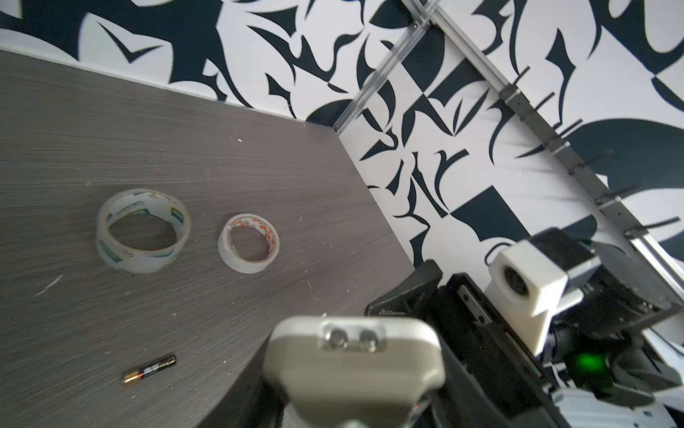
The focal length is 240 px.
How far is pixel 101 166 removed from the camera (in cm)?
32.8

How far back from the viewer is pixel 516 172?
0.608m

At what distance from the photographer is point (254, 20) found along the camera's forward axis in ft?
1.623

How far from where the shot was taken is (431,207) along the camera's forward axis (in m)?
0.747

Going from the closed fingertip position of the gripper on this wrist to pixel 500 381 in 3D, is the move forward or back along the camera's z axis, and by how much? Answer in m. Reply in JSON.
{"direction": "forward", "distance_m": 0.079}

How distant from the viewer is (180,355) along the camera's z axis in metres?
0.279

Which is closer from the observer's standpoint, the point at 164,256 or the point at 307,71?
the point at 164,256

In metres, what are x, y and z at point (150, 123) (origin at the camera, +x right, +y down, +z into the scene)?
(-0.345, -0.130, 0.411)

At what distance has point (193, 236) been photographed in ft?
1.174

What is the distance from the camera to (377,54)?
2.446ft

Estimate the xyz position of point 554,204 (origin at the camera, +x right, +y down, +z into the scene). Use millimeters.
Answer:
(484, -1, 569)

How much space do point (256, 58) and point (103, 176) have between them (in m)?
0.385

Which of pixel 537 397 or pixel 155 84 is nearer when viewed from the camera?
pixel 537 397

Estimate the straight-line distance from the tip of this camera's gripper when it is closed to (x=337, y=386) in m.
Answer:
0.035

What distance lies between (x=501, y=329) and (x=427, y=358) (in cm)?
16.5

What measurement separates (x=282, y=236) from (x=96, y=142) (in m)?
0.298

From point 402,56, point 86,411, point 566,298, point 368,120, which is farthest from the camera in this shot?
point 368,120

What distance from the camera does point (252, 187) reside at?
0.482 metres

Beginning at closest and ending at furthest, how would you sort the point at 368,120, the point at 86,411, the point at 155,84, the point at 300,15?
the point at 86,411, the point at 155,84, the point at 300,15, the point at 368,120

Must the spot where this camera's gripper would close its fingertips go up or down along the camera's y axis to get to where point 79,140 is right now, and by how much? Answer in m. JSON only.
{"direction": "up", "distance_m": 0.133}

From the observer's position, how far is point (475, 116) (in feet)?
2.149

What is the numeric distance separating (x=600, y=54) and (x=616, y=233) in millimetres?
358

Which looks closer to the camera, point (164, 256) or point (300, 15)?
point (164, 256)

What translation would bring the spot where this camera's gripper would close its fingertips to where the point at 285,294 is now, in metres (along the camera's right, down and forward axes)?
(-0.109, 0.091, 0.311)

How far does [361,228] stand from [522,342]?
486 millimetres

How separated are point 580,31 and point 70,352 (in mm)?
959

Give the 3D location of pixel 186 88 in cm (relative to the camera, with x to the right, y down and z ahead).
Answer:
(-36.2, -23.7, 52.4)
